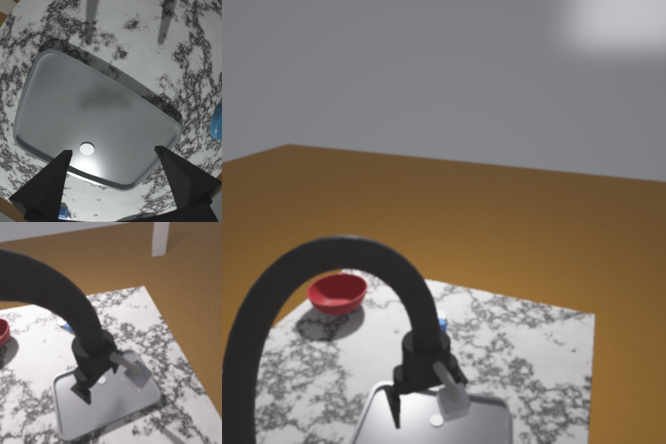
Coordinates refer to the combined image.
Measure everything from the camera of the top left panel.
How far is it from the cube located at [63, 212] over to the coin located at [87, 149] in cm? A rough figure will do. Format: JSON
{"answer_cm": 24}

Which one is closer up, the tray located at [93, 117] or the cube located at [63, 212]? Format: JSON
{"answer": "tray"}

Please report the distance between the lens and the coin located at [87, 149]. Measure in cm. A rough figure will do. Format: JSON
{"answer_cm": 19}

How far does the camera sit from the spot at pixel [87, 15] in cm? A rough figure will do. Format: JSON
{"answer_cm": 13}

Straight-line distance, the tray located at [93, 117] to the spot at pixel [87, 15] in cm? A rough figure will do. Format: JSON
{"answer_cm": 15}

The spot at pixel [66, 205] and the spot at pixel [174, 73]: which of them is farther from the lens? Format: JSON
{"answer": "spot at pixel [66, 205]"}

